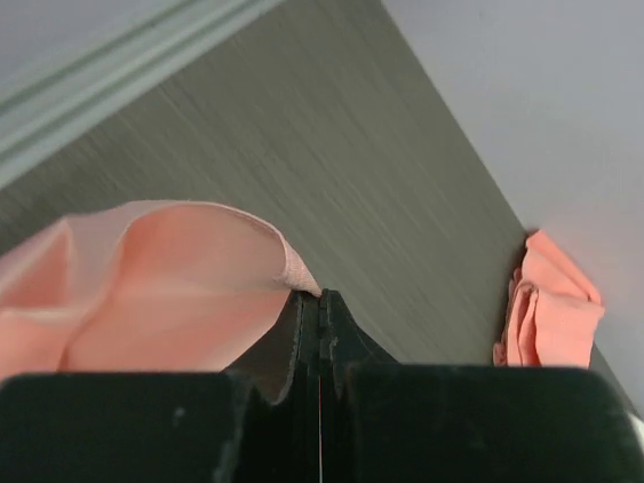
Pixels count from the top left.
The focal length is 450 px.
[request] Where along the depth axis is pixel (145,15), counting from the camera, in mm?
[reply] 441 millimetres.
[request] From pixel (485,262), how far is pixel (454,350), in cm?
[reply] 14.3 centimetres.
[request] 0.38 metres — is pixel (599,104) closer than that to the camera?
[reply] No.
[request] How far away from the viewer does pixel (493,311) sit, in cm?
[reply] 65.8 centimetres.
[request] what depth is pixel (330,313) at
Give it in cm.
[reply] 11.6 centimetres.
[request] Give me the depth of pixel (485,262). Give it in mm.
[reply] 659 millimetres.
